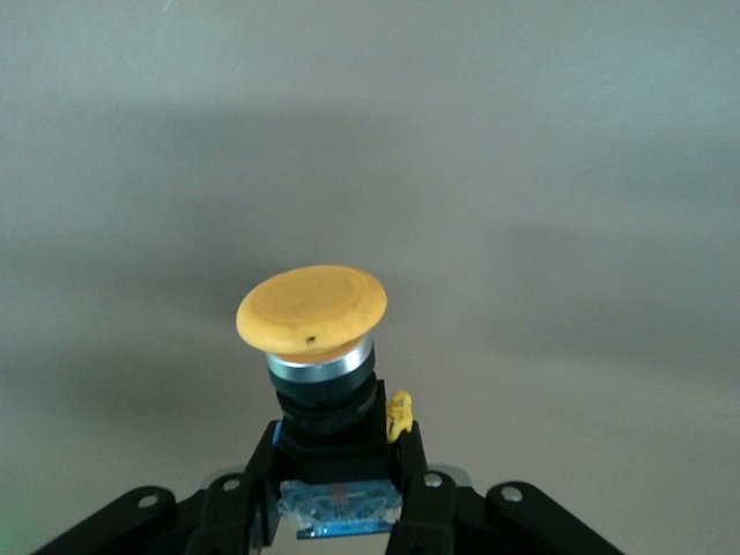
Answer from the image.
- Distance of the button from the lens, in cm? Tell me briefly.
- The button has a depth from the camera of 10.8 cm.
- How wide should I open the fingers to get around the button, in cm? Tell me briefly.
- A grasp on the button requires a jaw opening of about 3.9 cm.
